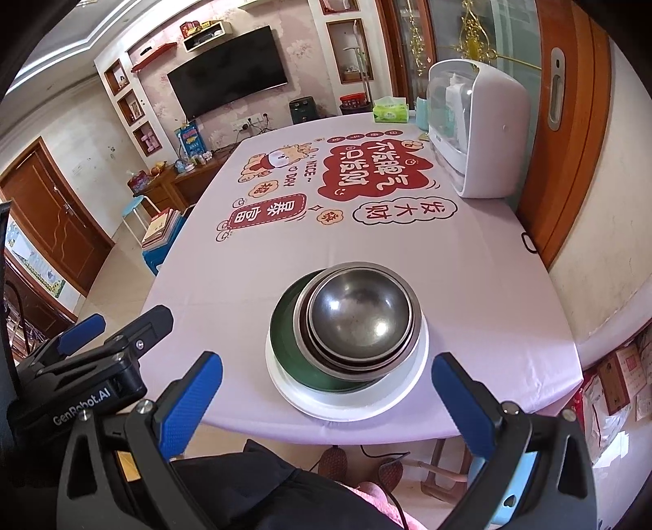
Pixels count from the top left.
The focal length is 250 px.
For this image, determine the depth of the surface at (175, 292).
I'd say 495 millimeters.
what depth is the surface at (292, 160) at
It's 741 millimeters away.
How far back is the surface at (415, 458) relative to the surface at (179, 272), as seen by the camera?
by 229 millimeters
Does the surface at (333, 92) appear closer to the camera than the surface at (114, 244) in this picture?
Yep
Distance of the surface at (244, 143) from the lens?
Approximately 988 millimeters.
distance the surface at (333, 92) and the surface at (244, 143)
Around 1328 millimeters.
